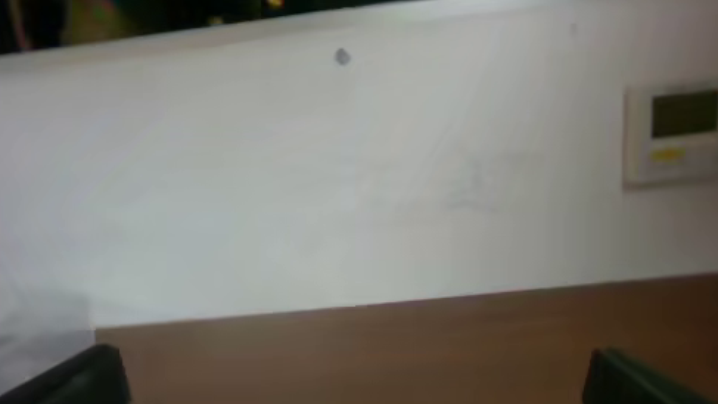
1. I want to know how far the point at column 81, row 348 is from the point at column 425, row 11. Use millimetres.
approx 624 mm
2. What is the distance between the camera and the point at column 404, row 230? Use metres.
Estimated at 0.638 m.
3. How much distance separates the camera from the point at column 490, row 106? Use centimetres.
About 59.0 cm from the camera.
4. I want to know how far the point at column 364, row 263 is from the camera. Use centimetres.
That's 65.2 cm.
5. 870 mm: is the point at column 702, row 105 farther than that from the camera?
no
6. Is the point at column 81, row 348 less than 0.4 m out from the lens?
no
